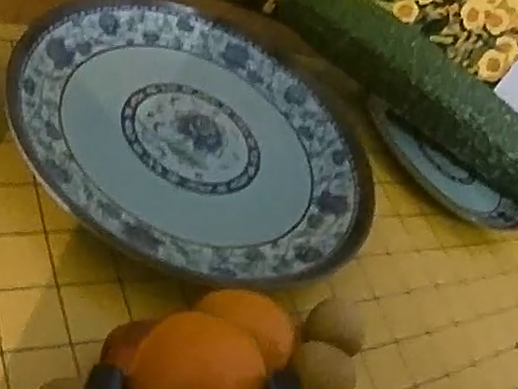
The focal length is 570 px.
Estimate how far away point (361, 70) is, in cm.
31.1
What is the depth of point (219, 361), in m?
0.12
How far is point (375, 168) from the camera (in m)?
0.32
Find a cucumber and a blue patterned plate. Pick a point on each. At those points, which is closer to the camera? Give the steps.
Cucumber: pixel (448, 106), depth ≈ 30.7 cm
Blue patterned plate: pixel (189, 149), depth ≈ 25.5 cm
Compare the depths: 25.5 < 30.7
Answer: blue patterned plate
